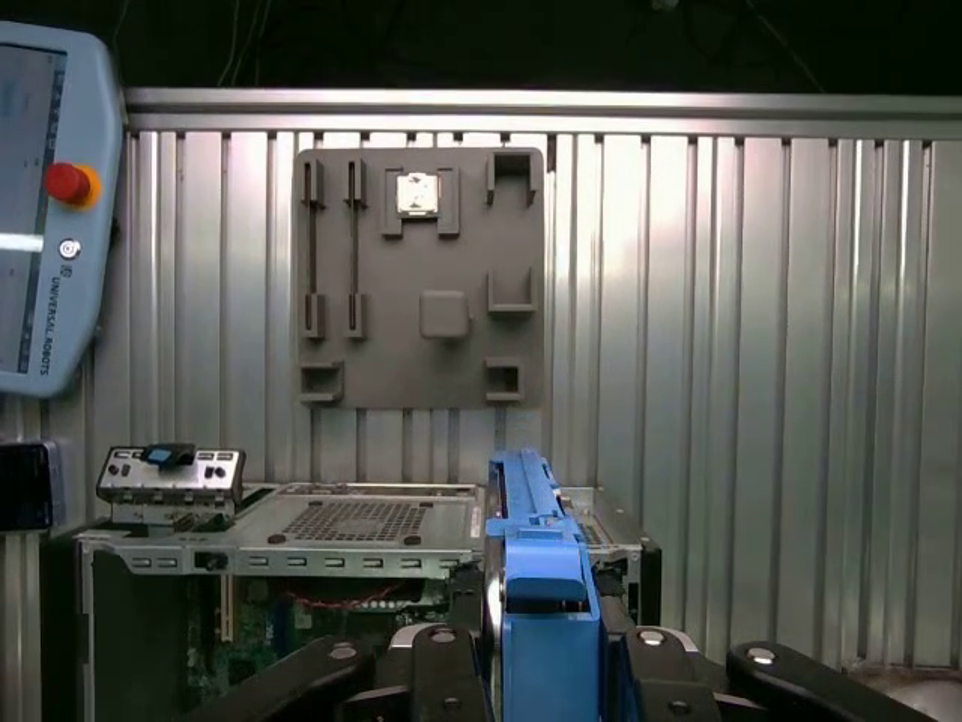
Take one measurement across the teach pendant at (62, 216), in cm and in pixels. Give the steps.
True span ≈ 28.8 cm
Endpoints: (62, 30), (62, 390)
Apparent span = 390 - 30 = 360 px
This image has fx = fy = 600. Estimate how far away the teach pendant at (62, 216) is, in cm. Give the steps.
Distance from the camera = focal length * true span / apparent span = 600 * 28.8 / 360 = 48.0 cm
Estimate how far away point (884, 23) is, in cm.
129.6
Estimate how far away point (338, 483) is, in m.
0.502
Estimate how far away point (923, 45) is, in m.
1.299
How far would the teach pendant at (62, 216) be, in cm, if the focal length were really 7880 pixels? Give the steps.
Distance from the camera = focal length * true span / apparent span = 7880 * 28.8 / 360 = 630.4 cm
